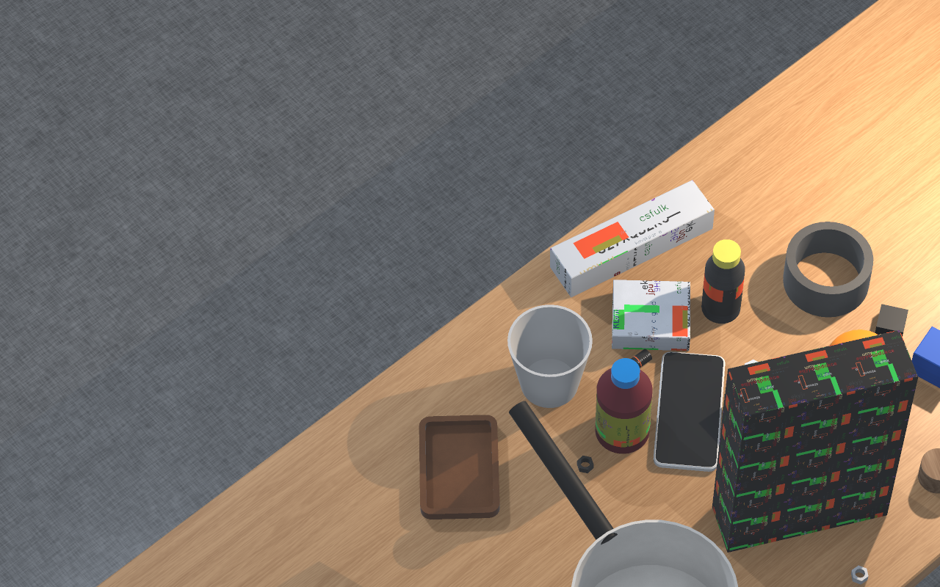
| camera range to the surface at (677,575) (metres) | 2.97 |
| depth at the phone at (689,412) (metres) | 3.08 |
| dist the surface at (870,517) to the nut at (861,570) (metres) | 0.06 |
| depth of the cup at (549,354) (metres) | 3.11 |
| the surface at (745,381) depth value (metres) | 2.77 |
